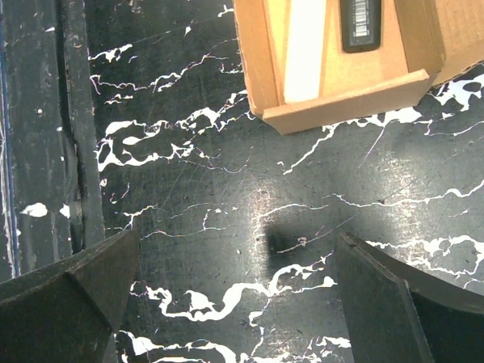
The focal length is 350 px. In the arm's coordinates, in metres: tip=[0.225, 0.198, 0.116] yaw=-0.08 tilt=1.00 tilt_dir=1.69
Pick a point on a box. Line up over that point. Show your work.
Box: at (443, 34)
Going straight down, the gripper lands at: (280, 235)
Gap right in the picture ≈ 0.093 m
Gap up in the picture ≈ 0.094 m
Picture right, in the arm's axes = (cos(yaw), sin(yaw)) = (cos(-0.08), sin(-0.08)) = (0.997, -0.080)
Picture up, in the arm's axes = (-sin(yaw), cos(yaw)) = (0.080, 0.997)
Move = gap right × picture right + gap up × picture up = 0.093 × (0.997, -0.080) + 0.094 × (0.080, 0.997) = (0.100, 0.086) m
Target = tip + move = (0.225, 0.198) + (0.100, 0.086) = (0.325, 0.284) m
Length of the move = √(0.100² + 0.086²) = 0.132 m
Lined up to begin with (within 0.02 m)? 0.132 ≥ 0.02, so no
